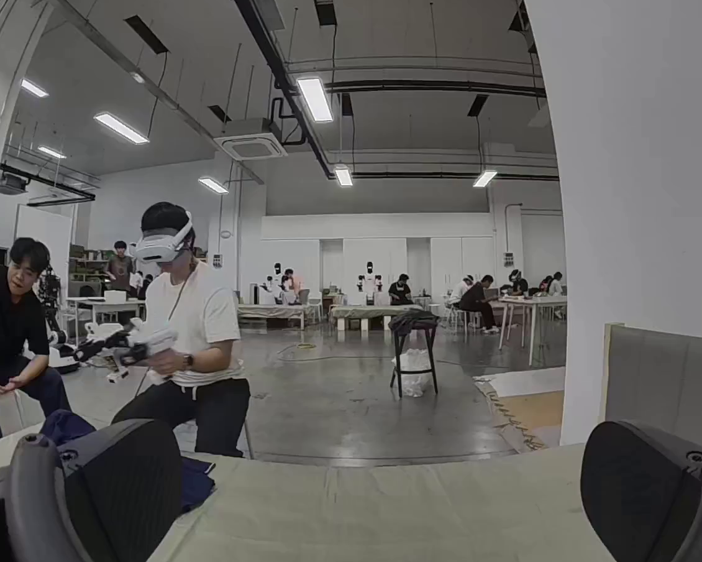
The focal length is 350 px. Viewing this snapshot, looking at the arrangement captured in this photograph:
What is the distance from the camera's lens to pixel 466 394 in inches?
119.42

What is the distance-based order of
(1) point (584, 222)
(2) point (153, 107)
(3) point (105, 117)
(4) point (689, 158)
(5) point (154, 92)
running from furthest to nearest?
(2) point (153, 107) → (5) point (154, 92) → (3) point (105, 117) → (1) point (584, 222) → (4) point (689, 158)

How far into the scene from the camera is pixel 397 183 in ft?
30.174

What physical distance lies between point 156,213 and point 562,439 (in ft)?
6.303

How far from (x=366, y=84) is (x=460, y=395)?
13.479 ft

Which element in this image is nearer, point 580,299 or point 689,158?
point 689,158

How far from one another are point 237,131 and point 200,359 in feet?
16.675

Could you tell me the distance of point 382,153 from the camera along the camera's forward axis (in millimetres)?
10050

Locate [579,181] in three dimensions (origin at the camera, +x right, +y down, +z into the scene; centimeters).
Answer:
(92.7, -39.6, 119.6)

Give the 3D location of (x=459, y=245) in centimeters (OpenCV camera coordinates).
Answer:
(283.8, -92.6, 894.1)

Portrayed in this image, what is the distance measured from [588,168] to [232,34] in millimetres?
6384

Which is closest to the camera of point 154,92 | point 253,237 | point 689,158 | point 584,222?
point 689,158

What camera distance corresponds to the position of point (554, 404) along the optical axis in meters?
2.387

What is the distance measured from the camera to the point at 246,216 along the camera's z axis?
9609 mm

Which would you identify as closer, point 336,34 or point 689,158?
point 689,158

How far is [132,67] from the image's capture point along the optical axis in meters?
4.183

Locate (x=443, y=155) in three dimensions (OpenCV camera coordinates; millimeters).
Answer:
(2794, -3827, 10035)

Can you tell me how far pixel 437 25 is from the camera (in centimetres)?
486.0

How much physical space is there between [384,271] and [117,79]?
7902 millimetres

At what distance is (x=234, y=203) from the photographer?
32.317ft

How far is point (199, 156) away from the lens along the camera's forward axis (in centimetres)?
1001.5

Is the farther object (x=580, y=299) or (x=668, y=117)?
(x=580, y=299)

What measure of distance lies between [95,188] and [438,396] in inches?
499.14
